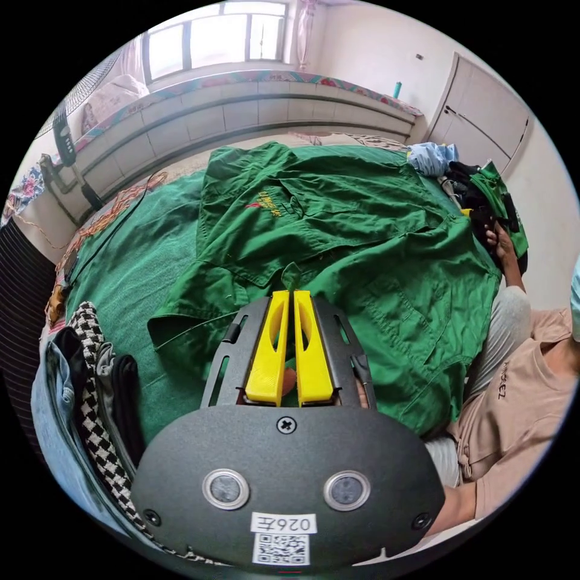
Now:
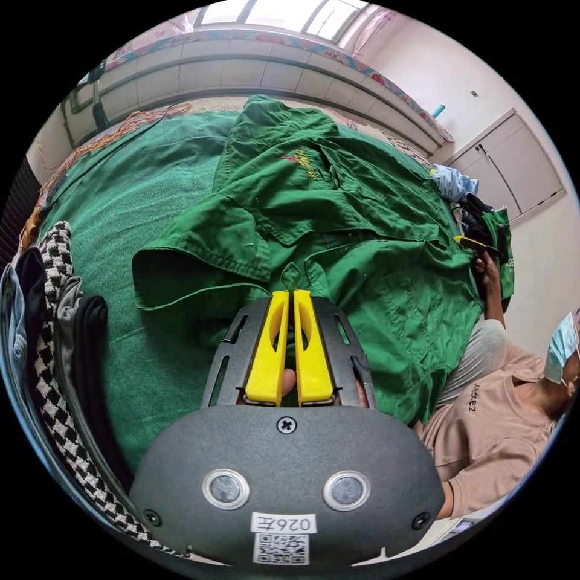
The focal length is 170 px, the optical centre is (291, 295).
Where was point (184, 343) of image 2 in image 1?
[196, 382]
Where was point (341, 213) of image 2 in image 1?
[305, 242]
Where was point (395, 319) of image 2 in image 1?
[385, 326]
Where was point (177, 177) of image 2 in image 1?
[169, 249]
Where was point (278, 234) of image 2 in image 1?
[254, 278]
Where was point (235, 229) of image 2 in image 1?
[216, 286]
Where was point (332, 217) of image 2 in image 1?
[299, 248]
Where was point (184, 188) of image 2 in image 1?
[175, 258]
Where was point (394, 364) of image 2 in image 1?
[385, 374]
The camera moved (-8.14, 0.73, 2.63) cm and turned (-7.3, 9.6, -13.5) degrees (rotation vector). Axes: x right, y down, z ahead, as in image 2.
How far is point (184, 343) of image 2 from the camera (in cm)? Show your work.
In image 1: (196, 382)
Lens distortion: too large to triangulate
Depth by eye ≈ 19.0 cm
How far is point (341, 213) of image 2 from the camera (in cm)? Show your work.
In image 1: (305, 242)
Lens distortion: too large to triangulate
Depth by eye ≈ 26.1 cm
